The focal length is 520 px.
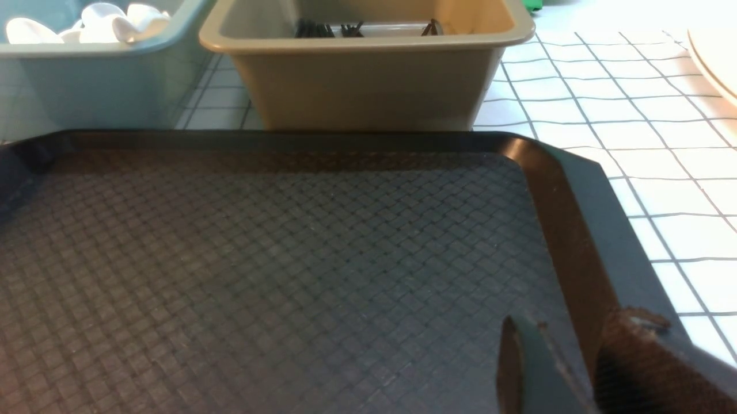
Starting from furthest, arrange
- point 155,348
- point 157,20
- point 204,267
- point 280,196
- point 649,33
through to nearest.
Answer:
1. point 649,33
2. point 157,20
3. point 280,196
4. point 204,267
5. point 155,348

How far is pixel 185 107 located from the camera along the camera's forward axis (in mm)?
483

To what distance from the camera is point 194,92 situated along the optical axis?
502 millimetres

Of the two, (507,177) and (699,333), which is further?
(507,177)

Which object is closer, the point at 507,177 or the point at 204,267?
the point at 204,267

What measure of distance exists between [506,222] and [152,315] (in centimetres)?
22.3

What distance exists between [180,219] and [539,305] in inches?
9.35

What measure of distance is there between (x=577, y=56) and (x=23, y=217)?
1.656 feet

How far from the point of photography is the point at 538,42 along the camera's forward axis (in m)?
0.56

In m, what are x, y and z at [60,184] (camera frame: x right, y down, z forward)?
(-0.236, -0.024, 0.388)

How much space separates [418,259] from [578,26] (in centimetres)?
41.0

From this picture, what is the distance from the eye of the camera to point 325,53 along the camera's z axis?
35.8cm

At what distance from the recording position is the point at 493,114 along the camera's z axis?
0.46 m

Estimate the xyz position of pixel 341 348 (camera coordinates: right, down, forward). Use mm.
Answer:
(-20, 69, 274)

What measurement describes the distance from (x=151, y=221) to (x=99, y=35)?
0.23 metres

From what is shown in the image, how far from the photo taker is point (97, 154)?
41.6 centimetres

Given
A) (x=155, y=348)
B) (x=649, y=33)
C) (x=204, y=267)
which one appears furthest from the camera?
(x=649, y=33)

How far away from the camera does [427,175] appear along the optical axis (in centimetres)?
38.7

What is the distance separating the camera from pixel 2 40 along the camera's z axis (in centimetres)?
47.9

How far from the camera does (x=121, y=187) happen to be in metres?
0.38

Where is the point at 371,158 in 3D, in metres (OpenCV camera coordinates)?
(-0.006, -0.045, 0.406)

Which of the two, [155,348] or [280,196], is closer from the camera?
[155,348]

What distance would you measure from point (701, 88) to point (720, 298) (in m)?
0.26
